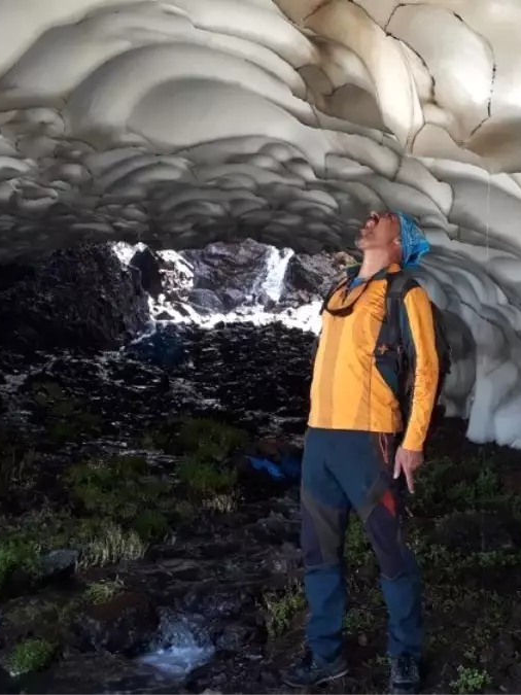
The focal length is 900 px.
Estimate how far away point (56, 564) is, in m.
5.996
